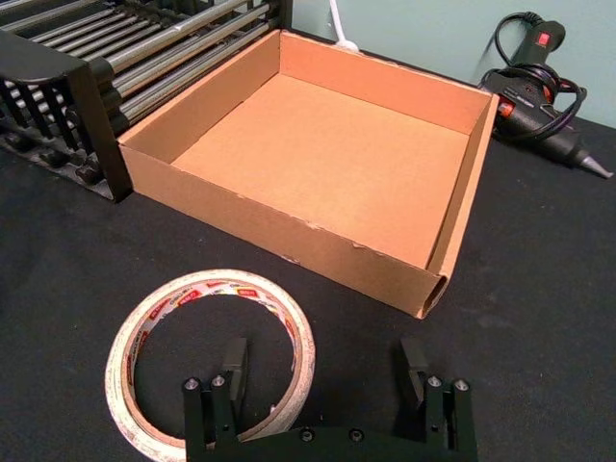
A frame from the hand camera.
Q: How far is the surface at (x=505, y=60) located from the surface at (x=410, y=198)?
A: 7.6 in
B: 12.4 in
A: A
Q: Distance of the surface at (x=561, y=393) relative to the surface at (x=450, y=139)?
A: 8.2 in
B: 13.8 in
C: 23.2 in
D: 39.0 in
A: A
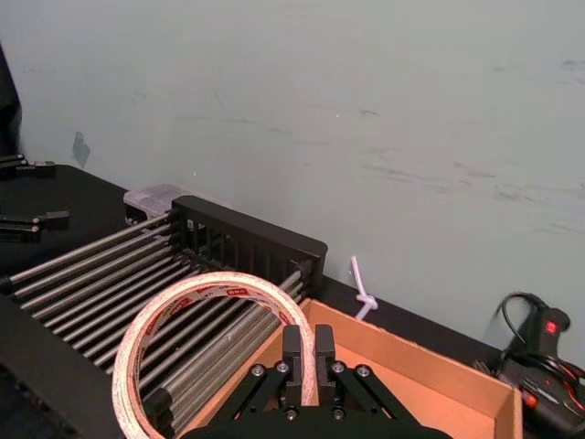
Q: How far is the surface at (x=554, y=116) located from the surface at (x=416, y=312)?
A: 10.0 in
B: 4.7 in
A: A
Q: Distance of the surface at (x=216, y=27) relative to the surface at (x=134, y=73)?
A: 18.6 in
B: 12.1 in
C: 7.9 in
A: C
